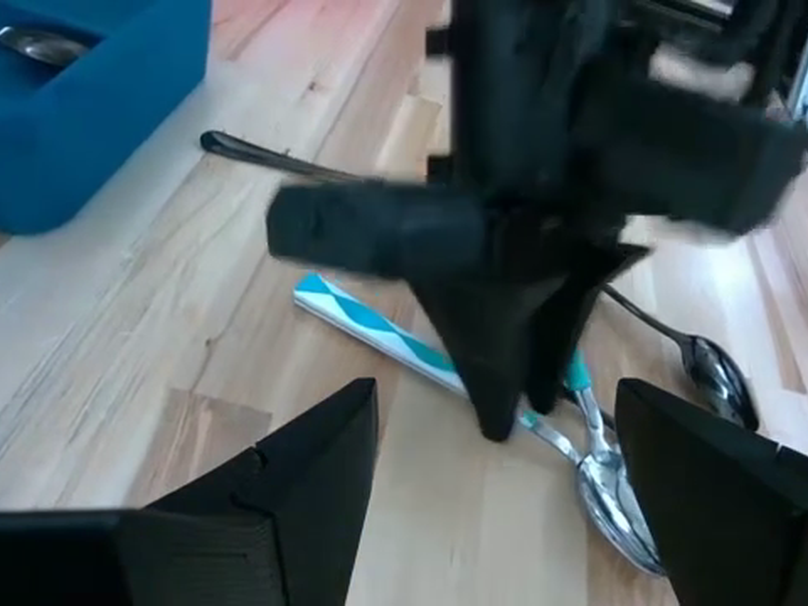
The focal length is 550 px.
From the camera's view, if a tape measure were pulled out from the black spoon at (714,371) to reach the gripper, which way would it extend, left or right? Left.
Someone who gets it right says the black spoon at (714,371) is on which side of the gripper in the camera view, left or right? Right.
